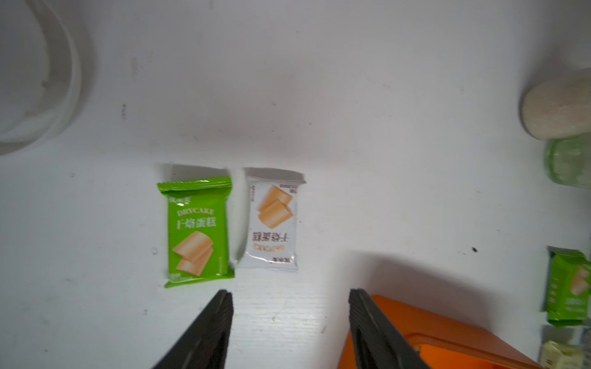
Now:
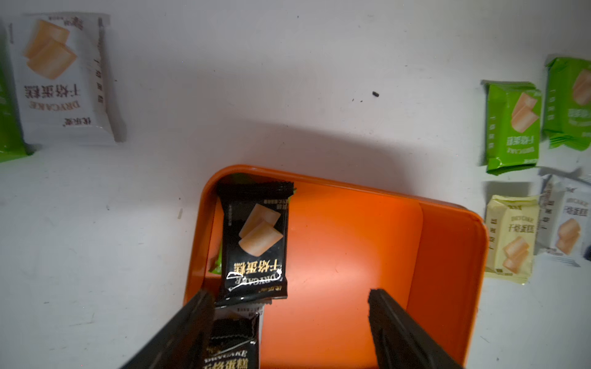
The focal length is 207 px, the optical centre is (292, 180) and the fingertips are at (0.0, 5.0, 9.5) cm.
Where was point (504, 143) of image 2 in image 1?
[564, 302]
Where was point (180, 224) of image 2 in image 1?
[322, 337]
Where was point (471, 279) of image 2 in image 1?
out of view
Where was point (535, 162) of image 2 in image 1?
[584, 319]
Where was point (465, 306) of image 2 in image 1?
out of view
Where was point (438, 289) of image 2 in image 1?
out of view
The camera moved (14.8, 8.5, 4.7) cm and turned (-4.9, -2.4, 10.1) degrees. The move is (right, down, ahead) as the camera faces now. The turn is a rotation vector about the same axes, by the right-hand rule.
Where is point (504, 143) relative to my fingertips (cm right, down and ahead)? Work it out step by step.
Same point in image 1: (564, 302)
Lens distortion: small, but non-square pixels can throw off triangulation
Depth ≈ 18.4 cm
Right of the camera ≈ 18.9 cm
Down from the camera ≈ -3.1 cm
Offset = (right, down, depth) − fingertips = (18.9, -3.1, 18.4) − (0.0, 5.0, 9.5) = (18.9, -8.1, 8.9) cm
Between the fingers? no
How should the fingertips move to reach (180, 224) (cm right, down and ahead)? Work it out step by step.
Same point in image 1: (322, 337)
Lens distortion: small
Corrected for the turn = (322, 337) rotated by (4.9, 2.4, -10.1) degrees = (353, 304)
Shift in x = 353 − 180 = 173 px
Pixels from centre = 353 − 292 = 61 px
Depth = (focal length × move right − pixels from centre × move ahead) ÷ shift = (207 × 14.8 − 61 × 4.7) ÷ 173 = (3063.6 − 286.7) ÷ 173 = 2776.9 ÷ 173 = 16.1 cm
Right of the camera ≈ -8.7 cm
Down from the camera ≈ 3.2 cm
Offset = (right, down, depth) − fingertips = (-8.7, 3.2, 16.1) − (0.0, 5.0, 9.5) = (-8.7, -1.8, 6.6) cm
Between the fingers? no
